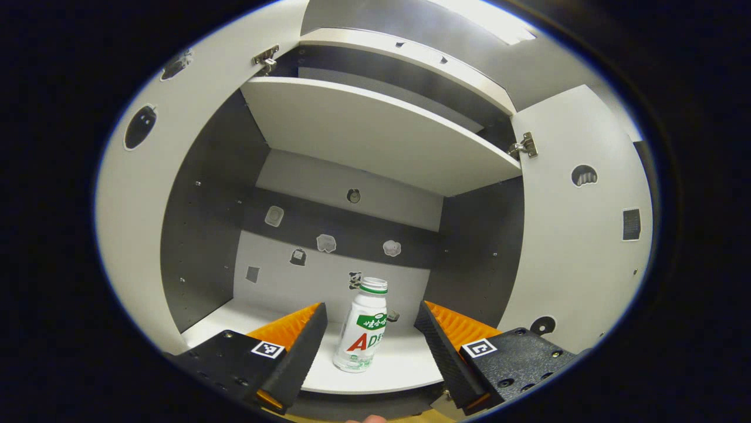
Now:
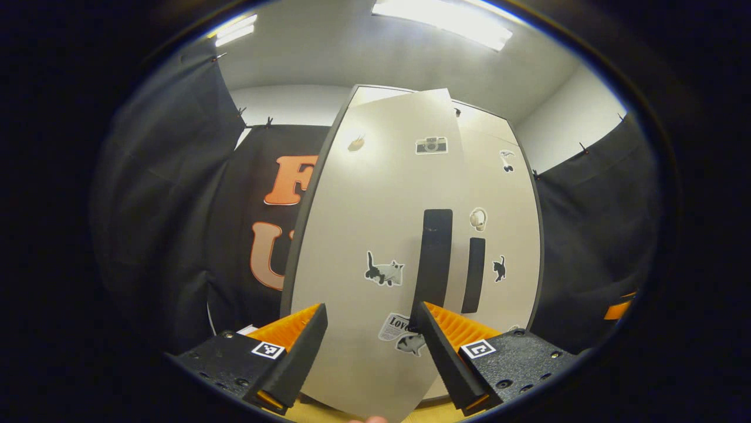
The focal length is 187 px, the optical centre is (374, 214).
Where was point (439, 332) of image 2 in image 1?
on the gripper
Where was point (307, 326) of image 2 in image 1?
on the gripper
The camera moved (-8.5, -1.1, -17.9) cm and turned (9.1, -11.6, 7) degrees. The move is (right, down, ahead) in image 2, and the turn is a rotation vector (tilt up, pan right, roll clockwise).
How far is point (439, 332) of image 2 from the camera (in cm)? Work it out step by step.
In image 1: it moves with the camera, so can't triangulate
Depth ≈ 9.3 cm
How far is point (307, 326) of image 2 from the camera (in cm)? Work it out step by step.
In image 1: it moves with the camera, so can't triangulate
Depth ≈ 10.2 cm
